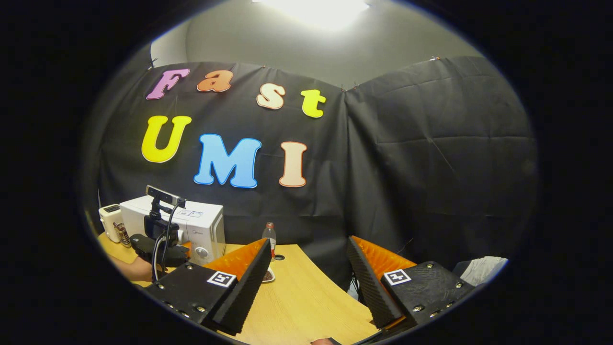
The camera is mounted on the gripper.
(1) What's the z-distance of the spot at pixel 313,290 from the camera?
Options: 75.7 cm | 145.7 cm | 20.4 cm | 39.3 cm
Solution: 39.3 cm
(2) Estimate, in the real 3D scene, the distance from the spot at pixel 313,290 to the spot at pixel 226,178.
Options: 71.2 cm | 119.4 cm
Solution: 71.2 cm
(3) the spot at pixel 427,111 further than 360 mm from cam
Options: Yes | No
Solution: Yes
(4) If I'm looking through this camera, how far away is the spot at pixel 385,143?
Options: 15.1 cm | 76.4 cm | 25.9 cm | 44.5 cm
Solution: 76.4 cm
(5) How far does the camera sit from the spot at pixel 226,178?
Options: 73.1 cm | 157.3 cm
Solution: 73.1 cm
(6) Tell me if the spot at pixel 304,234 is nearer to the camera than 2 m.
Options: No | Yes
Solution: Yes
